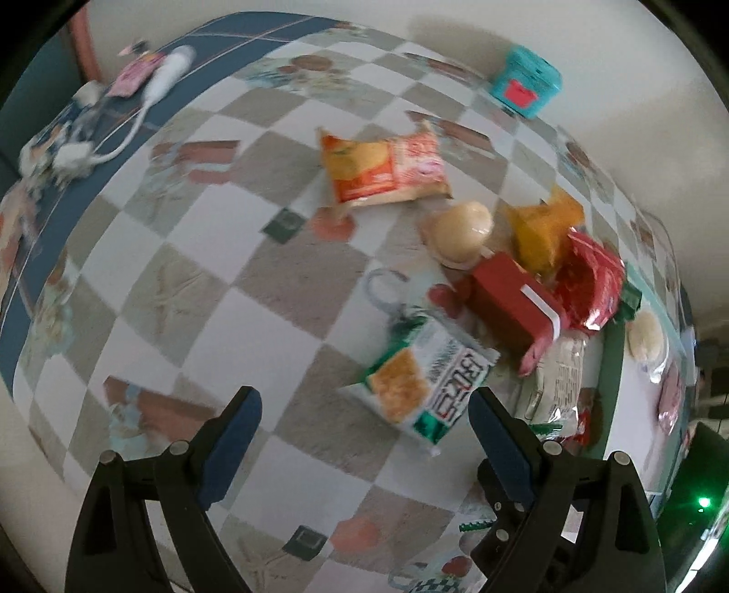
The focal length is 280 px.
what is distance of the green-and-white packet located at (422,388) to the camera Answer: Around 14 centimetres.
what is distance of the point at (200,235) to the camera Answer: Around 16 centimetres.
what is distance of the point at (286,512) to the camera Answer: Around 13 centimetres.
what is distance of the point at (535,339) to the camera Answer: Around 14 centimetres.
what is distance of the point at (513,365) to the camera Answer: Around 18 centimetres.
what is distance of the point at (231,127) to the camera Answer: Around 18 centimetres.
How far is the point at (234,194) from where the picture was taken? Answer: Around 17 centimetres.
